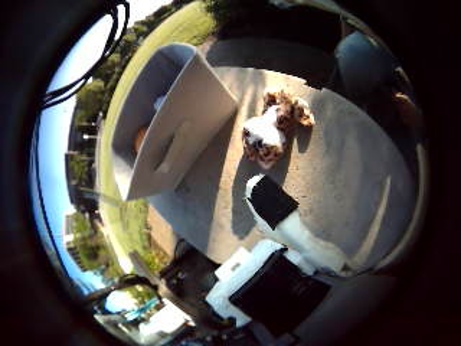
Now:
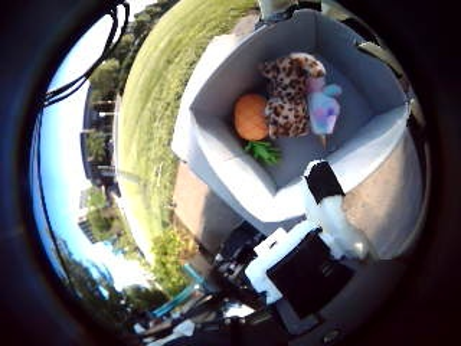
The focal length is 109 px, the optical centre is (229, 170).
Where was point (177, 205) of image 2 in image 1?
[153, 228]
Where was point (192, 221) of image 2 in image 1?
[166, 242]
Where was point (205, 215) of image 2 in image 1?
[175, 235]
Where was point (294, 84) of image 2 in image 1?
moved
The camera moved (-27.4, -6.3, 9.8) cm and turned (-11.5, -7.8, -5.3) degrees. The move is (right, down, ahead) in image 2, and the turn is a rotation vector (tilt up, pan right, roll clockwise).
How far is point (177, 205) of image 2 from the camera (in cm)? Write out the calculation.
In image 1: (153, 228)
Lens distortion: too large to triangulate
Depth by eye ≈ 172.7 cm
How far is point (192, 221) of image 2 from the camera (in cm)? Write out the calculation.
In image 1: (166, 242)
Lens distortion: too large to triangulate
Depth by eye ≈ 158.0 cm
